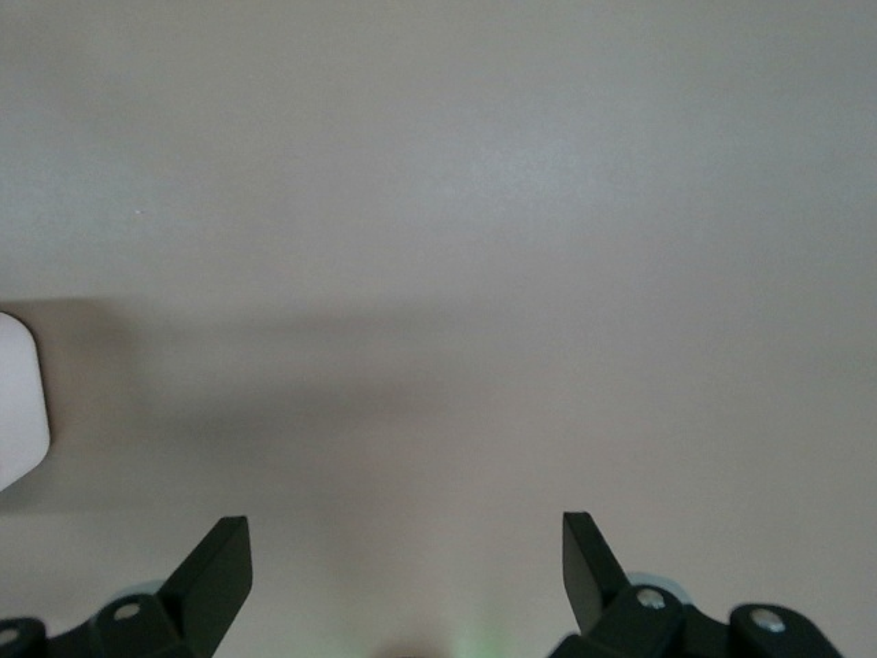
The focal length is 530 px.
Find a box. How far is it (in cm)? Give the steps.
Location: (17, 398)
Opposite edges: (25, 325), (25, 474)
Size in the image = 474 − 325 = 149 px
Real size ≈ 16.8 cm
Distance from the camera = focal length × real size ÷ size in the image = 530 × 16.8 ÷ 149 = 59.8 cm
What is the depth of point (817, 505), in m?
0.648
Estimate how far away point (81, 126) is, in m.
0.571
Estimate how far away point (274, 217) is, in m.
0.588
